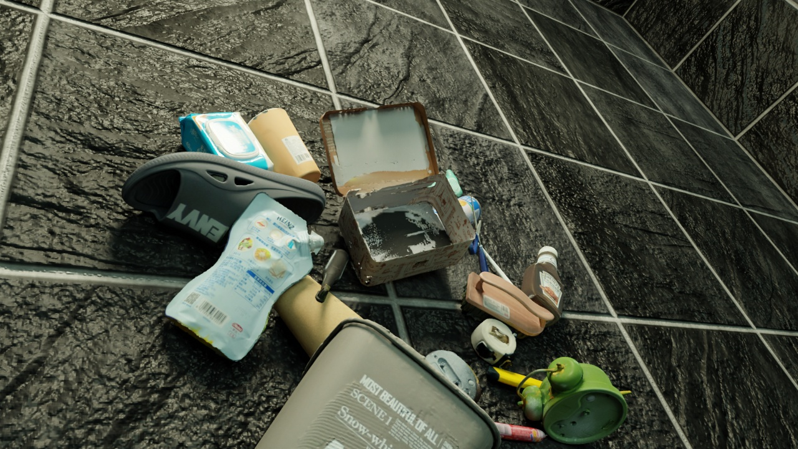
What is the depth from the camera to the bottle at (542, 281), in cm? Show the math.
Opposite edges: (540, 248), (550, 325)
Real span across the view ≈ 13.7 cm
Span in the image = √((550 − 540)² + (325 − 248)²) = 78 px
Focal length ≈ 570 px
Distance = focal length × real span ÷ span in the image = 570 × 13.7 ÷ 78 = 100.1 cm
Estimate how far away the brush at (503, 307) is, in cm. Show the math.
Opposite edges: (468, 274), (553, 319)
Real span across the view ≈ 15.1 cm
Span in the image = √((553 − 468)² + (319 − 274)²) = 96 px
Distance = focal length × real span ÷ span in the image = 570 × 15.1 ÷ 96 = 89.7 cm
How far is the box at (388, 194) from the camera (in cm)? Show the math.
Opposite edges: (376, 107), (418, 274)
Real span across the view ≈ 26.5 cm
Span in the image = √((418 − 376)² + (274 − 107)²) = 172 px
Distance = focal length × real span ÷ span in the image = 570 × 26.5 ÷ 172 = 87.8 cm
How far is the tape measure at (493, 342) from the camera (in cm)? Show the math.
Opposite edges: (492, 318), (492, 365)
Real span across the view ≈ 7.1 cm
Span in the image = 365 − 318 = 47 px
Distance = focal length × real span ÷ span in the image = 570 × 7.1 ÷ 47 = 86.1 cm
